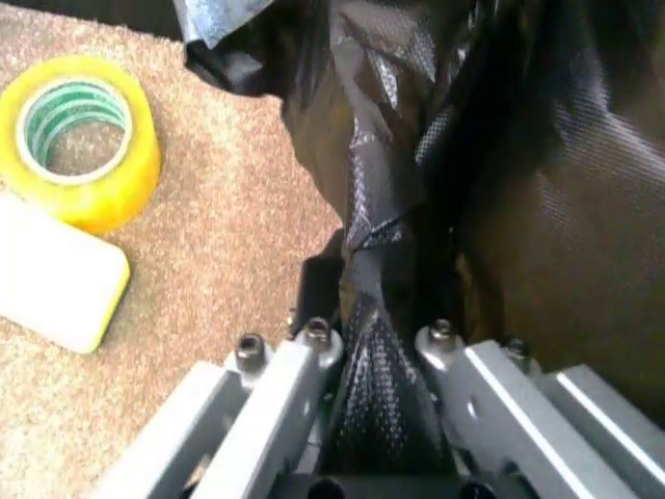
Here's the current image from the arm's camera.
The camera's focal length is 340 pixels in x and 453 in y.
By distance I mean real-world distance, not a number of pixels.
Question: How long would a straight line from pixel column 334, row 367 to pixel column 50, row 229 be? Round it.
Answer: 12 inches.

Question: Pixel column 334, row 367 and pixel column 282, row 417: which one is nearer to the camera?
Answer: Pixel column 282, row 417.

Question: For this image, is the camera closer to pixel column 167, row 155 or not, when compared with pixel column 224, row 384? (yes/no)
Answer: No.

Question: How far is pixel column 132, row 376 from where the picture was taken? Round it.
Answer: 11 inches.

Question: How far into the scene is pixel column 430, row 373, counting from the camera? Round it.
Answer: 4 inches.

Question: Report the depth value at pixel column 50, row 229. Round it.
Answer: 11 inches.

Question: How far does pixel column 167, row 155 sit from pixel column 430, row 373? Round it.
Answer: 14 inches.

Question: How far from pixel column 282, row 417 is pixel column 132, row 376? Round it.
Answer: 11 inches.

